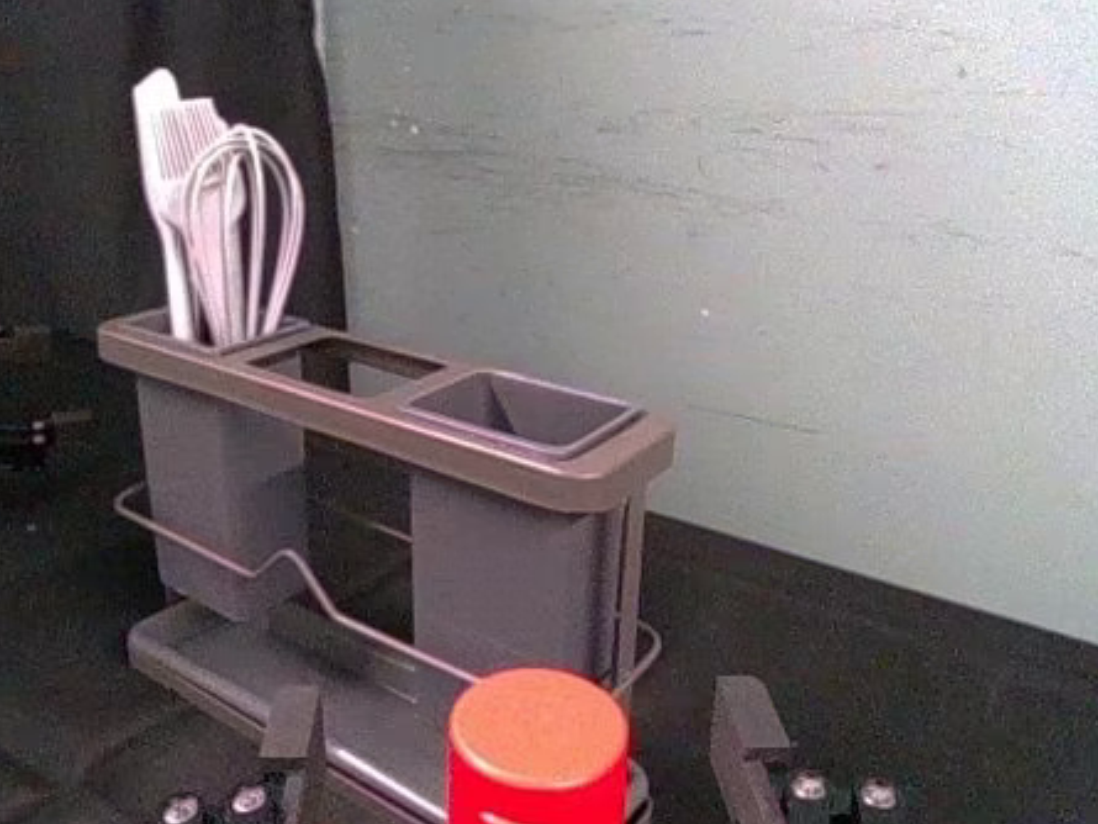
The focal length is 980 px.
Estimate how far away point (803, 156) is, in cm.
76.2
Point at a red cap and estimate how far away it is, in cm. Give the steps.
Location: (539, 736)
Endpoints: (450, 783), (625, 783)
Size in pixels = 625 - 450 = 175 px
True size: about 2.7 cm
Depth = focal length * true size / size in pixels = 980 * 2.7 / 175 = 15.1 cm
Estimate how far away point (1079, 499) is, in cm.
70.9
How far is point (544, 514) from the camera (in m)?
0.285
